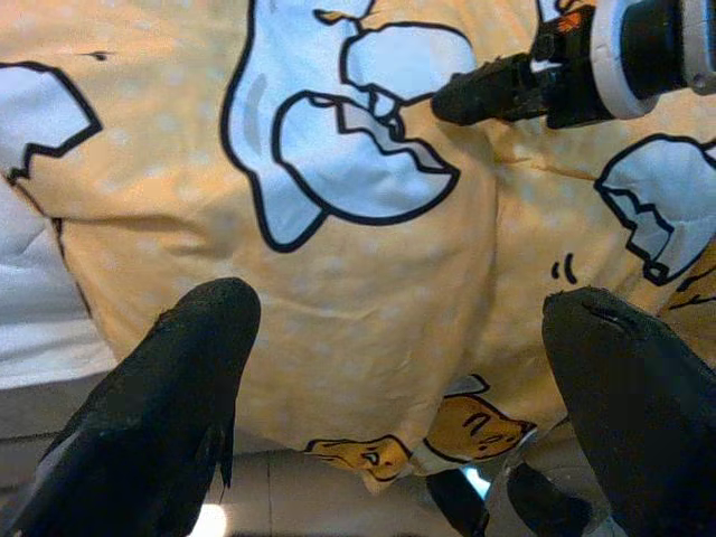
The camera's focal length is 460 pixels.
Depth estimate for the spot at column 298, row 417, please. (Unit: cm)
34.5 cm.

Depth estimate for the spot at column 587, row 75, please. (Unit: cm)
22.6 cm.

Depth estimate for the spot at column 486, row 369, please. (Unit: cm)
40.3 cm.

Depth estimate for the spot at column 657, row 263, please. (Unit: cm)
35.8 cm.

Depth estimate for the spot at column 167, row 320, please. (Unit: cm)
7.8 cm.

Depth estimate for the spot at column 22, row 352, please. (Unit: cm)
32.7 cm.

